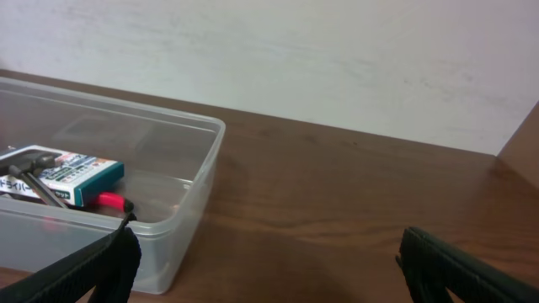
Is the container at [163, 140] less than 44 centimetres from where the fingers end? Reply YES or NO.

YES.

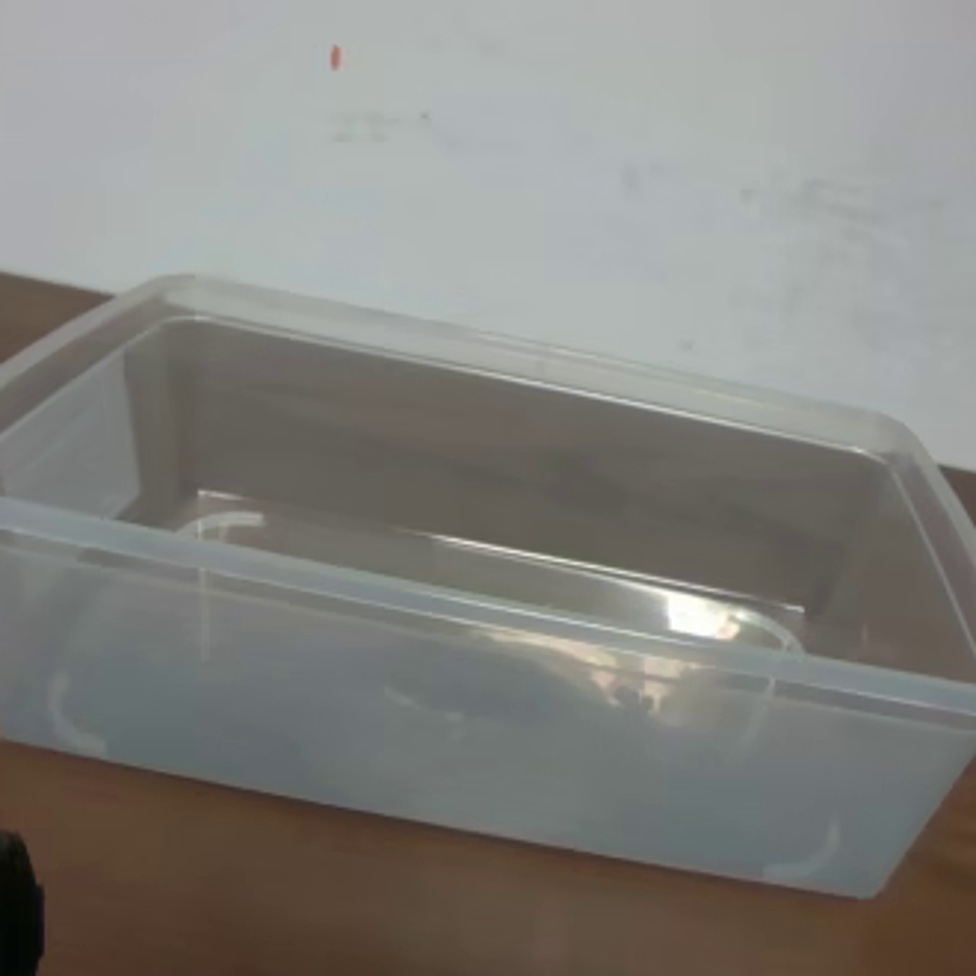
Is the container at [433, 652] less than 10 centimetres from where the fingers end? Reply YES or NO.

NO.

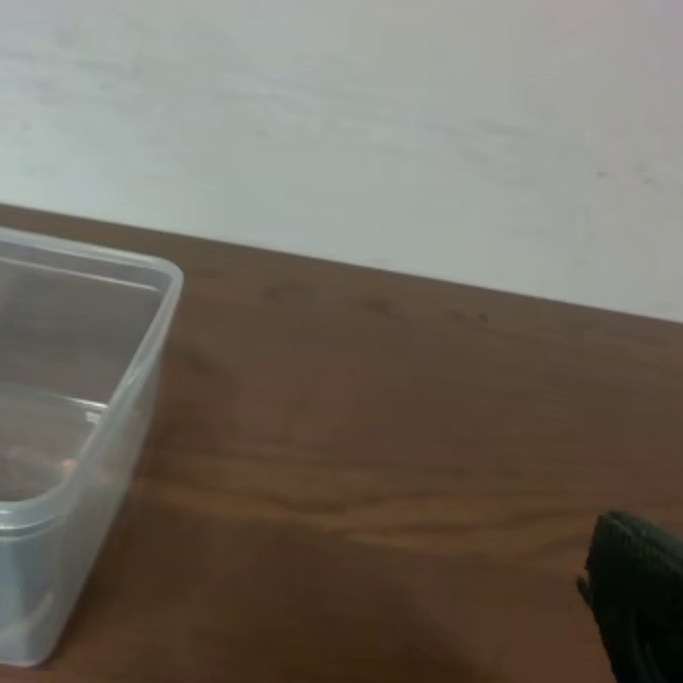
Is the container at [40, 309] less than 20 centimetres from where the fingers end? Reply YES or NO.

NO.

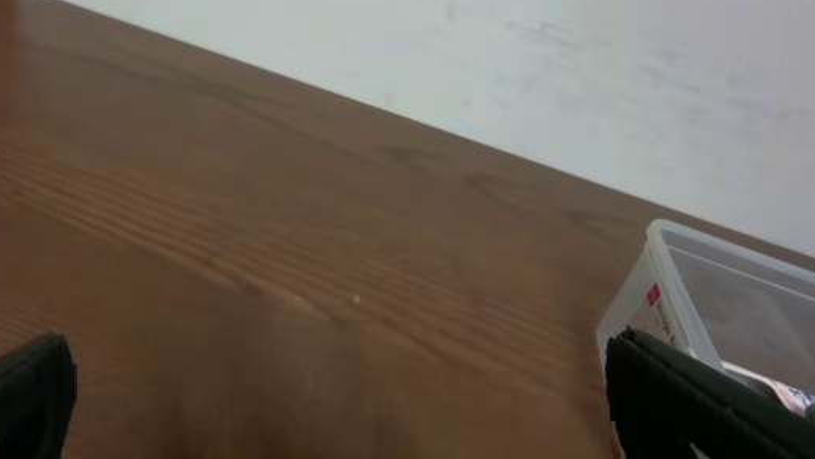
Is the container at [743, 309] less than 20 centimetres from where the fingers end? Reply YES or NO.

NO.

